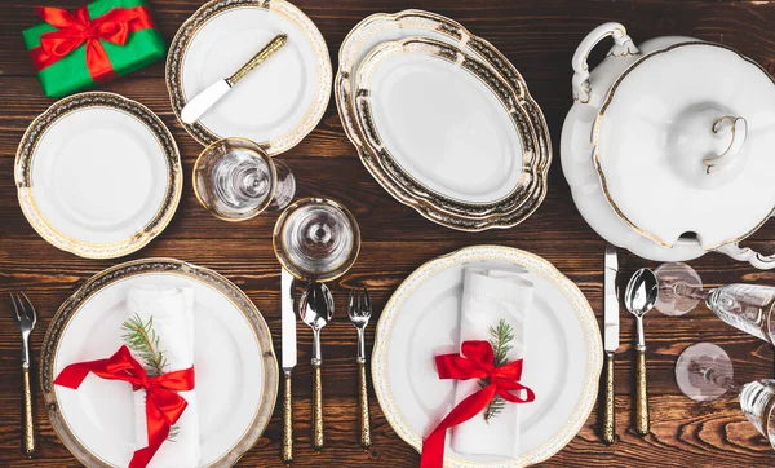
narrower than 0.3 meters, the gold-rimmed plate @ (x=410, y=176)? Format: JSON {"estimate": true}
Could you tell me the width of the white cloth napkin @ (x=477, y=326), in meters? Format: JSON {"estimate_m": 0.071}
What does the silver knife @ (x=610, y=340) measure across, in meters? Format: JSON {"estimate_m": 0.015}
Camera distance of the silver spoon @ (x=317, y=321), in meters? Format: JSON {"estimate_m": 0.889}
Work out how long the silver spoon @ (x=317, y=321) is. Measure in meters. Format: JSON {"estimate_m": 0.192}
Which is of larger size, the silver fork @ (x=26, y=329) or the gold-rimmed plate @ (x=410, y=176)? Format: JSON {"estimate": "gold-rimmed plate"}
